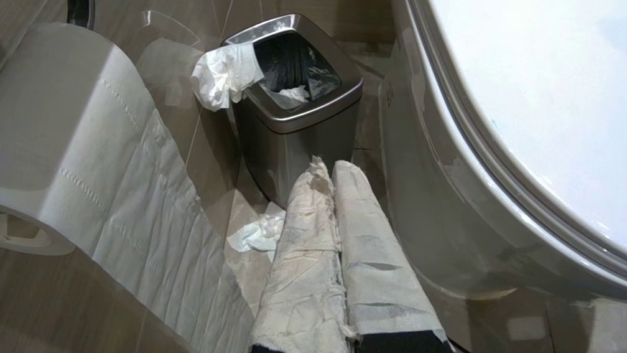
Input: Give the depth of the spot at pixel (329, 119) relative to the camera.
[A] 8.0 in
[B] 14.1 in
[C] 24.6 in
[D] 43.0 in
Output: [C]
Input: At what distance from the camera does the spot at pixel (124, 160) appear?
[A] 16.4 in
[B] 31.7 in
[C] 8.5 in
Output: [C]
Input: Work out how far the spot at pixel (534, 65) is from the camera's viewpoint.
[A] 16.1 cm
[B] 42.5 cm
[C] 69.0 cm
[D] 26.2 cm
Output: [B]
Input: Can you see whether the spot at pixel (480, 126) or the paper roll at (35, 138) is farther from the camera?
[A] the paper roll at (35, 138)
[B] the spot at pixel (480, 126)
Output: [B]
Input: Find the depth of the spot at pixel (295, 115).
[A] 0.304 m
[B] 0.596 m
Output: [B]
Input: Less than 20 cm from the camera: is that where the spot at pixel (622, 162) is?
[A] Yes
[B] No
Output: [B]
